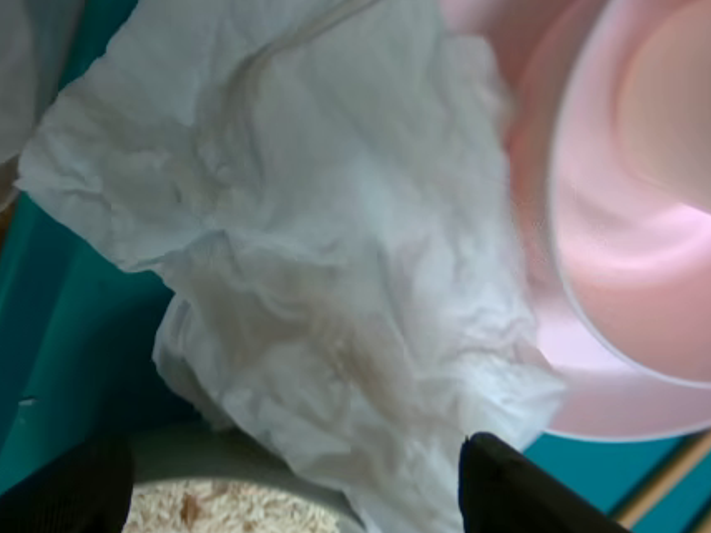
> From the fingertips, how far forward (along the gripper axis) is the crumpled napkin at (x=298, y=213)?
0.045 m
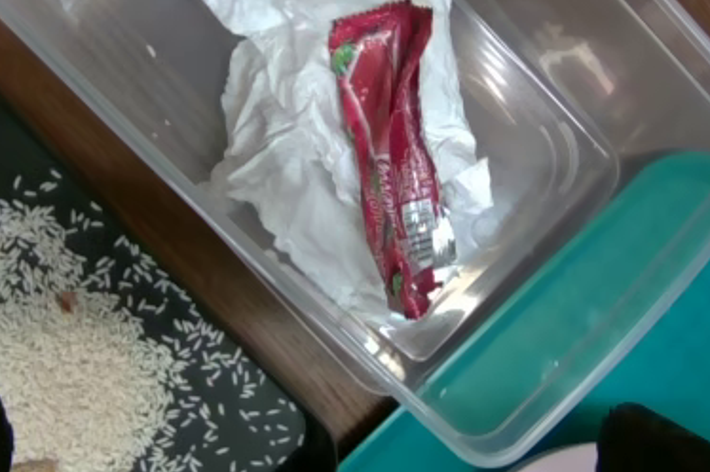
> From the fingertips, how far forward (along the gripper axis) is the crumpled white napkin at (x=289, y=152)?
0.183 m
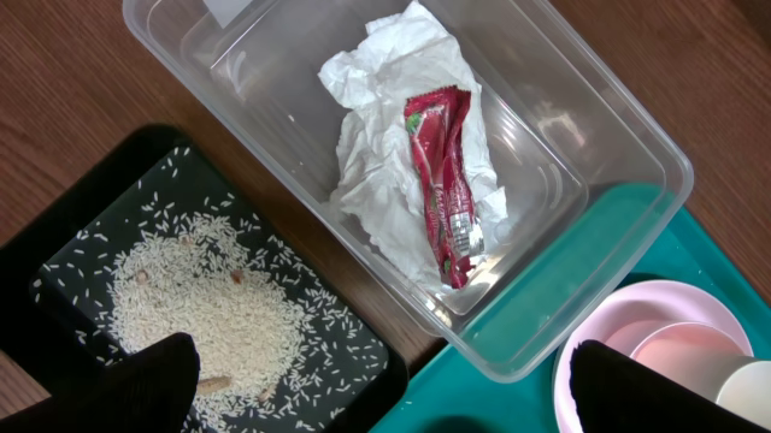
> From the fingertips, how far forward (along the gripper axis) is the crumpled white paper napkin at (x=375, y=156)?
0.195 m
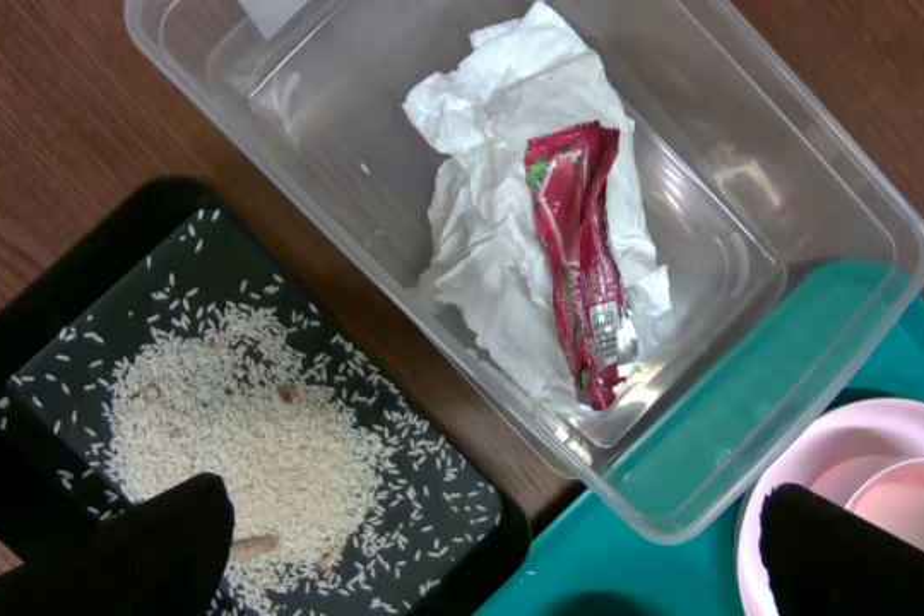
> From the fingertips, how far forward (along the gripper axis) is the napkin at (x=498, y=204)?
0.197 m
